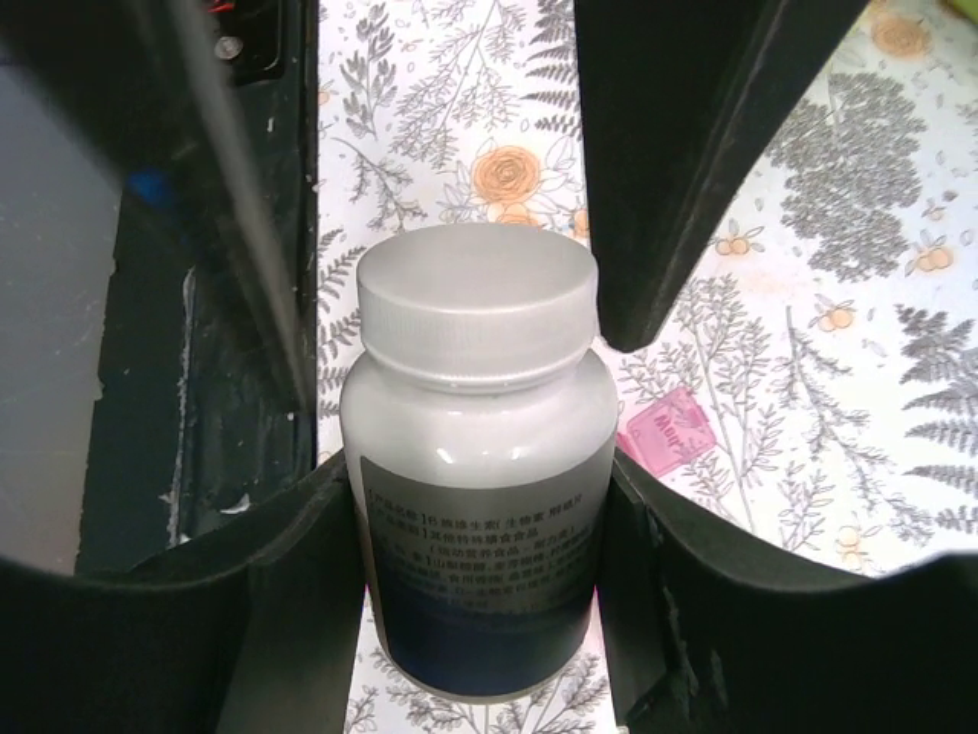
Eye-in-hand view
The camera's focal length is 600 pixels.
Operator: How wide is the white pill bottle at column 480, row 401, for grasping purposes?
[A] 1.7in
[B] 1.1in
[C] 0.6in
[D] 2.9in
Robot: A
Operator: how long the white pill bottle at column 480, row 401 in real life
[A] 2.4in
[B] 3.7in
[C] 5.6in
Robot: B
